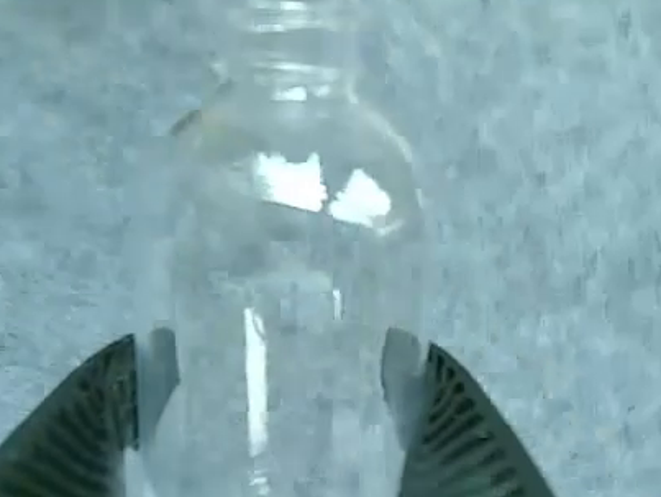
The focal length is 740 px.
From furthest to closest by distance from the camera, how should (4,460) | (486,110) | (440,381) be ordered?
(486,110)
(440,381)
(4,460)

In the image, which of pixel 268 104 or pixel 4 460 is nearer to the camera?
pixel 4 460

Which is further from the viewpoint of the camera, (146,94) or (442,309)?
(442,309)

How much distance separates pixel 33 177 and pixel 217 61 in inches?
2.57

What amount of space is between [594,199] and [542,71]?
0.155 ft

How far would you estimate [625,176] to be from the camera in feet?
0.832

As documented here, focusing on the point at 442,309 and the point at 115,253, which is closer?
the point at 115,253

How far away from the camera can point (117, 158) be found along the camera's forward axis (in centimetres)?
22.1

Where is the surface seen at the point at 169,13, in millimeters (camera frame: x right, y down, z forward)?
(-48, -70, 215)

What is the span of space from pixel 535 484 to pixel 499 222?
16.4cm

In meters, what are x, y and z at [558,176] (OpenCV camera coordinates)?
(0.076, -0.024, 0.249)

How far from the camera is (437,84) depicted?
23.5 cm

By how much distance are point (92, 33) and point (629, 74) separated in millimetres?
171

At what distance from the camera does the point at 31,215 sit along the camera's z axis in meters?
0.220

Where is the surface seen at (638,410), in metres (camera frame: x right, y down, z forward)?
(0.110, 0.058, 0.274)

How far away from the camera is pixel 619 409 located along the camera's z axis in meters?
0.273

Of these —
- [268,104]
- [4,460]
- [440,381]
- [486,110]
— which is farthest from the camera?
[486,110]

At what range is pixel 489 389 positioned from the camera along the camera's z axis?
262 millimetres

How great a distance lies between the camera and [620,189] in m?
0.254

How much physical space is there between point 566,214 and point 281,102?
0.105 metres

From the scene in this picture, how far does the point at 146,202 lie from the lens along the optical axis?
22.4 cm

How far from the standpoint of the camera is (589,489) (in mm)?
278
